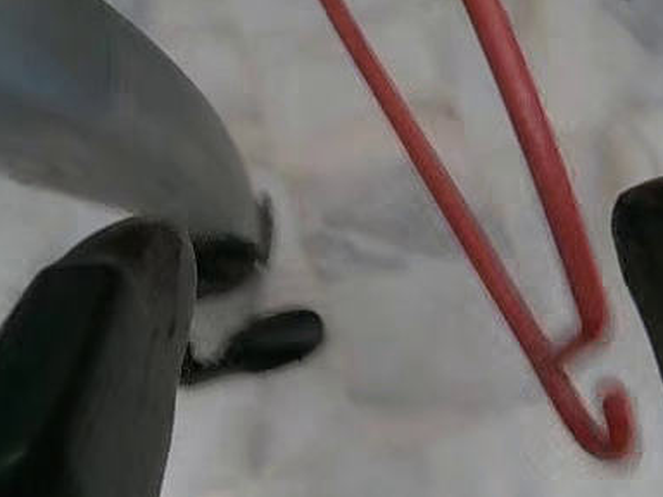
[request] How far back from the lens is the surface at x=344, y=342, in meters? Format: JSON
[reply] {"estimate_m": 0.720}
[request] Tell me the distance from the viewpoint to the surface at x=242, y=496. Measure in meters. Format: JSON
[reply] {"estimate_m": 0.678}
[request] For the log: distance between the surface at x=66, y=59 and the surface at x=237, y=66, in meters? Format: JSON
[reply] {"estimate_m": 0.652}
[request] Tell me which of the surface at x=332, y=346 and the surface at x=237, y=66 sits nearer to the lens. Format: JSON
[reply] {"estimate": "surface at x=332, y=346"}
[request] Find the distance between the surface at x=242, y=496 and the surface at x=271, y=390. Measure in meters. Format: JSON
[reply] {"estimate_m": 0.106}
